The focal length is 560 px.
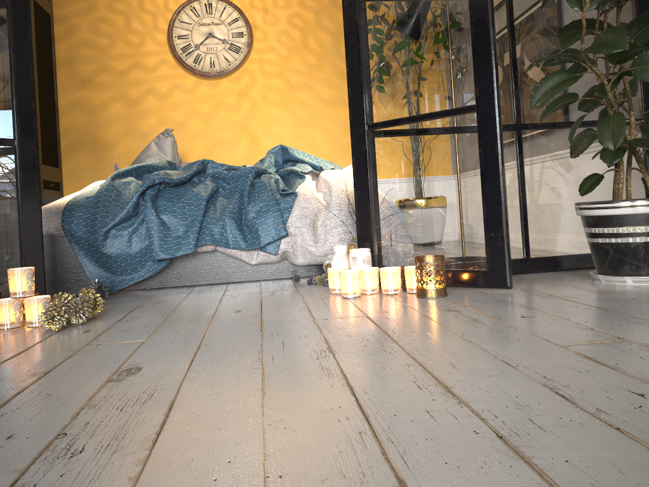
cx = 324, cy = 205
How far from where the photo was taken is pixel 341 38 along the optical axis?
5.07 m

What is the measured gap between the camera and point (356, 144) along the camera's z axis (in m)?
2.35

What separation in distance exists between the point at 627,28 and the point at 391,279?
1.34 metres

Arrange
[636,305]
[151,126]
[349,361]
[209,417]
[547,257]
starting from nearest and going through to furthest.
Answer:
[209,417] → [349,361] → [636,305] → [547,257] → [151,126]

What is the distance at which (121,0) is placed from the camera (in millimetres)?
4849

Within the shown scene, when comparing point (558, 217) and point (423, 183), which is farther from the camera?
point (558, 217)

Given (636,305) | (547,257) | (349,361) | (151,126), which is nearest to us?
(349,361)

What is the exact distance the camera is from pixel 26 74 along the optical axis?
2.18 meters

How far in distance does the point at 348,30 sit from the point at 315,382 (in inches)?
66.6

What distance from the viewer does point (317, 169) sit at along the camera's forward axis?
316 cm

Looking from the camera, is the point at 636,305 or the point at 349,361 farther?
the point at 636,305

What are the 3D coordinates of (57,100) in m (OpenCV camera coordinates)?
(-2.27, -0.89, 4.77)

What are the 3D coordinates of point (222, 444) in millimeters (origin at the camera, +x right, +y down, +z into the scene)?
(-142, 334, 784)

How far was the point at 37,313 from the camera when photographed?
5.98ft

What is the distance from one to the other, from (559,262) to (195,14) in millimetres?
3762

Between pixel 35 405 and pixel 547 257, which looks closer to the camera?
pixel 35 405

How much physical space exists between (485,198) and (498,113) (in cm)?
30

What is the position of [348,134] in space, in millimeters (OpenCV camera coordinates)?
(214, -634, 5050)

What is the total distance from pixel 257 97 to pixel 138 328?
352cm

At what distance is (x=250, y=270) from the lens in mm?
2785

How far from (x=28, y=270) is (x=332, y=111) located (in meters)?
3.53

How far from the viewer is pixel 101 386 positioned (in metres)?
1.11

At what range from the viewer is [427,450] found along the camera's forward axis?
0.72m
